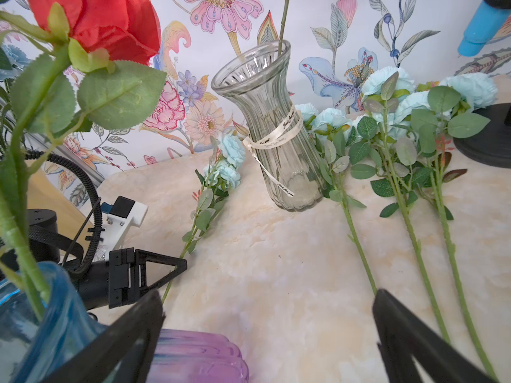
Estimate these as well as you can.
tcp to the vase at x=196, y=358 along the approach axis, how far
(in cm)
4.0cm
Lateral offset direction of the vase at x=196, y=358 relative to the TCP: left or right?
left
vertical gripper-frame offset to the vase at x=196, y=358, in cm?
down 12.1cm
